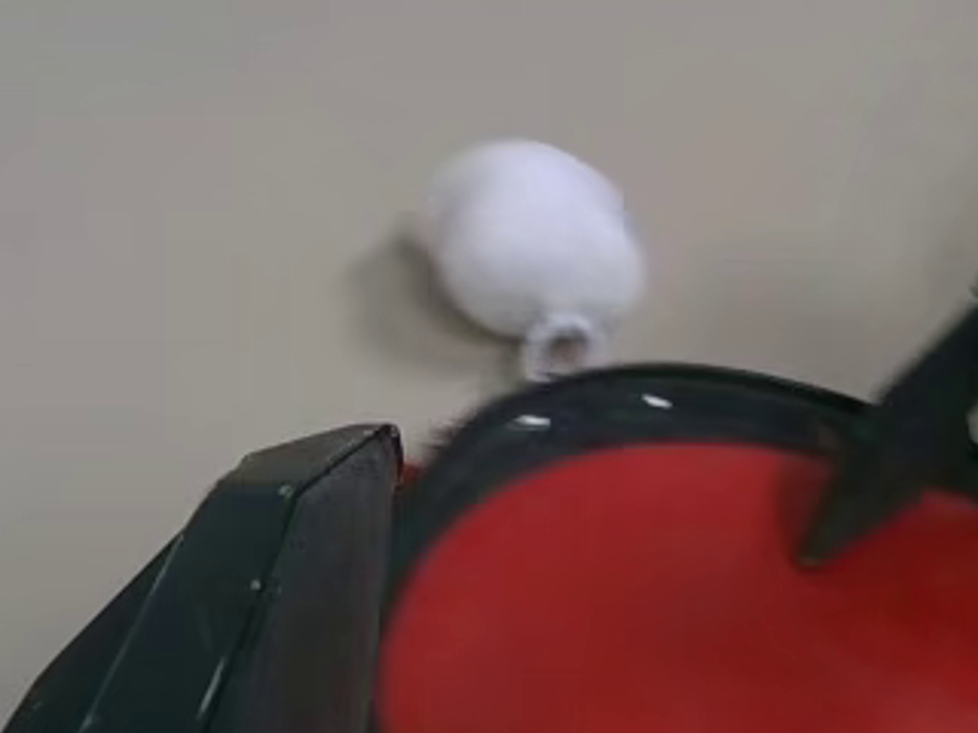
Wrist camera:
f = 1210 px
- What's the white pompom seen at (524,233)'s width?
A. 3.7 centimeters
B. 6.1 centimeters
- B. 6.1 centimeters
